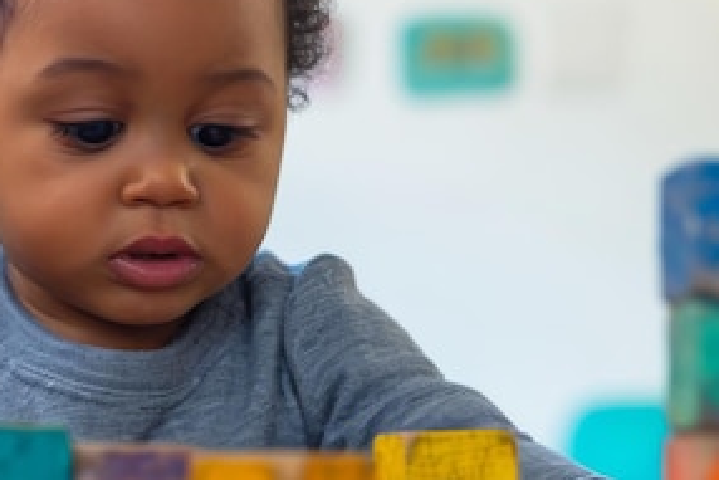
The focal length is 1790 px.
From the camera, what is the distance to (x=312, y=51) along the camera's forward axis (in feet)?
5.89

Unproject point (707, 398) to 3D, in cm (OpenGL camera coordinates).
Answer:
(14, -6, -71)

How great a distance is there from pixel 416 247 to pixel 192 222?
7.00 ft

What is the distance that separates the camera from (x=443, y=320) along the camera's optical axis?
3.43m

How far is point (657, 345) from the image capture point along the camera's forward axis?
11.3 ft

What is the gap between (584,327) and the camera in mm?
3412

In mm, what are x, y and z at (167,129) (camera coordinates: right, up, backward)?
(-139, 80, -1290)

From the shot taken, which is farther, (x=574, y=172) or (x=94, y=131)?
(x=574, y=172)

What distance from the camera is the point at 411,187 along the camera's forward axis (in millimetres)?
3436

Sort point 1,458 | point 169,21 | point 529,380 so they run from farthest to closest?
point 529,380, point 169,21, point 1,458

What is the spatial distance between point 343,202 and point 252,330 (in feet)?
6.31

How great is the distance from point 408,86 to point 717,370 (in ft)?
9.05

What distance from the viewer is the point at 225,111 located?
1313 millimetres

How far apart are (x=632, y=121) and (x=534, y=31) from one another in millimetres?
254

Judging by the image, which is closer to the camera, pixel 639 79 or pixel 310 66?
pixel 310 66

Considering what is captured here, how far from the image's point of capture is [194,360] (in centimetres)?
148

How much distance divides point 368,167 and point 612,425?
803 millimetres

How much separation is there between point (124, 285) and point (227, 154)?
13 centimetres

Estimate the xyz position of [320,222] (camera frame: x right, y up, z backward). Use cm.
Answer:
(-7, 3, -343)

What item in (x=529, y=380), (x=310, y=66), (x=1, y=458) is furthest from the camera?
(x=529, y=380)

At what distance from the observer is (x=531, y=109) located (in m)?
3.43

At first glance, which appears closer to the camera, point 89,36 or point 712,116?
point 89,36

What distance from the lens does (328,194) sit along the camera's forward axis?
3.44 metres
